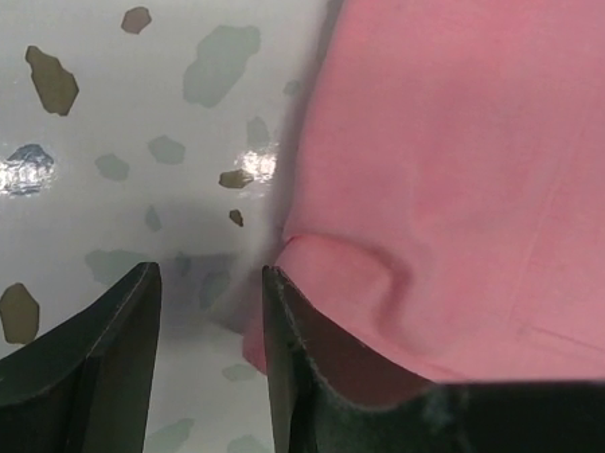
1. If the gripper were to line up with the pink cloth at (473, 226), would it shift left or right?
right
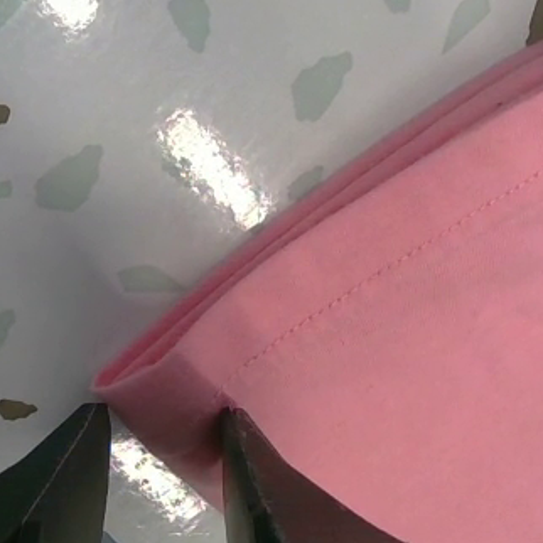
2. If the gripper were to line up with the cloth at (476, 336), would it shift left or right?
right
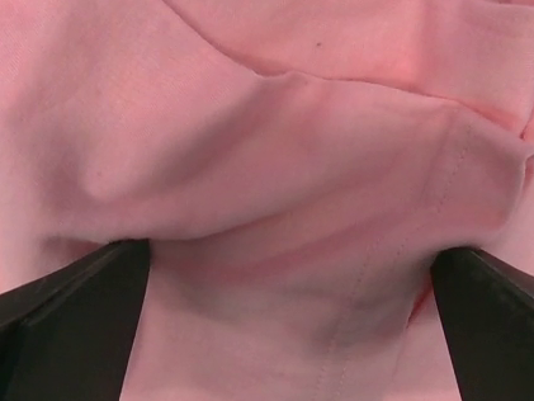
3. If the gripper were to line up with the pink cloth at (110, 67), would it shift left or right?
left
